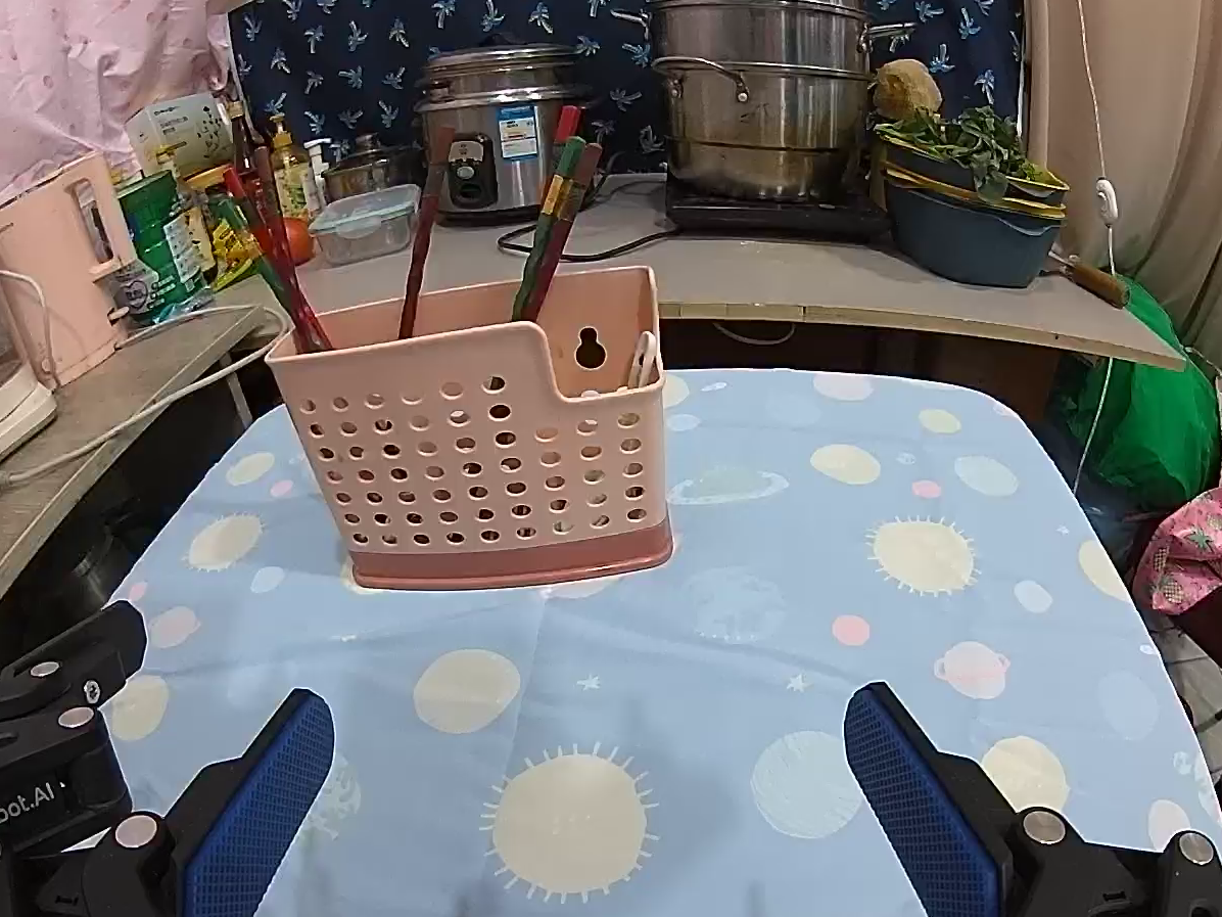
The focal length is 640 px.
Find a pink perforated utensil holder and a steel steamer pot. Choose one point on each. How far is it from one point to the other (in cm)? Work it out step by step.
Pink perforated utensil holder: pixel (463, 457), depth: about 29.2 cm
Steel steamer pot: pixel (758, 37), depth: about 53.1 cm
Gap in the image plane: about 55.9 cm
Depth gap = 53.1 - 29.2 = 23.9 cm
Distance = sqrt(gap in the image plane^2 + depth gap^2) = sqrt(55.9^2 + 23.9^2) = 60.8 cm
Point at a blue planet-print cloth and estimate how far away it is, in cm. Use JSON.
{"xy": [588, 896], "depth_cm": 20.9}
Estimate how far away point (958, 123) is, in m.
0.479
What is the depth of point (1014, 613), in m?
0.281
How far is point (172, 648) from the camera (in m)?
0.321
